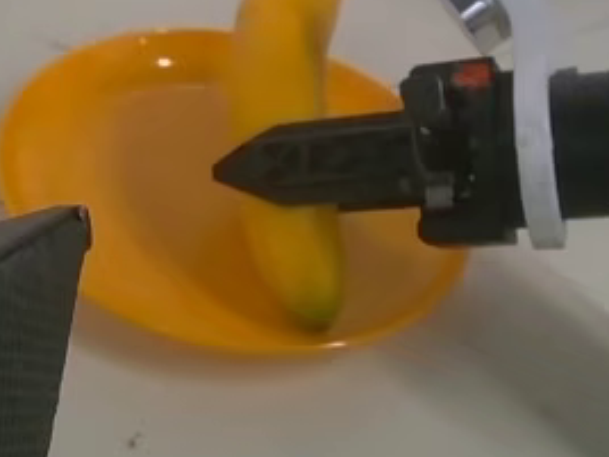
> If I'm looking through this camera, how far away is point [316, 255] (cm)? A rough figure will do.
Approximately 30 cm.
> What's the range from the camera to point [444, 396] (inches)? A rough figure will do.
The camera is 12 in from point [444, 396].
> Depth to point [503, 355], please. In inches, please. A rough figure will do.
Roughly 13 in.
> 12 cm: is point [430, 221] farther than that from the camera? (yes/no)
yes
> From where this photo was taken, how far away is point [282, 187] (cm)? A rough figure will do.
Close to 29 cm.
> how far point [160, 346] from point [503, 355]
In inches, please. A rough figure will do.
Roughly 5 in.
